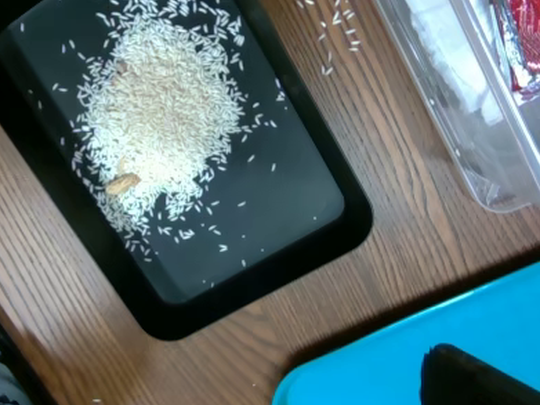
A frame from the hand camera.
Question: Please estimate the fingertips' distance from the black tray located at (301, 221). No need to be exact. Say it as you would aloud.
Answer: Two hundred sixty-two millimetres

